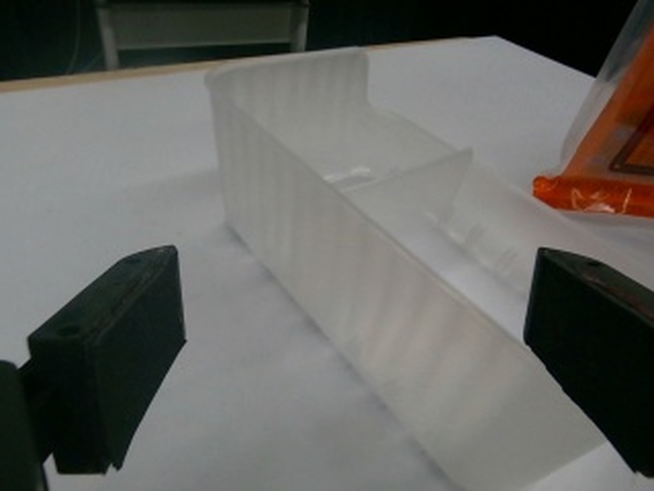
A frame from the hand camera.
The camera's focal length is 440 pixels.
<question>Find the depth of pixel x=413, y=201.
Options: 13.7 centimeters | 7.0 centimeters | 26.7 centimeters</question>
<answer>26.7 centimeters</answer>
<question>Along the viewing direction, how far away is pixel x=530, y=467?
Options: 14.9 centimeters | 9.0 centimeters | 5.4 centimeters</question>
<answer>14.9 centimeters</answer>
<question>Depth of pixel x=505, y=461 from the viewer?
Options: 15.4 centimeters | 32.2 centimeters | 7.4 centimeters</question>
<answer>15.4 centimeters</answer>
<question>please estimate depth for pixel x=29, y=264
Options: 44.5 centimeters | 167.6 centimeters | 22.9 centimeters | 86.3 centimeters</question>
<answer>22.9 centimeters</answer>
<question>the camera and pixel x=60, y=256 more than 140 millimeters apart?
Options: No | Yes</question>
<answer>Yes</answer>
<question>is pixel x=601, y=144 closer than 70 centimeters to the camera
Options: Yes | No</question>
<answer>Yes</answer>
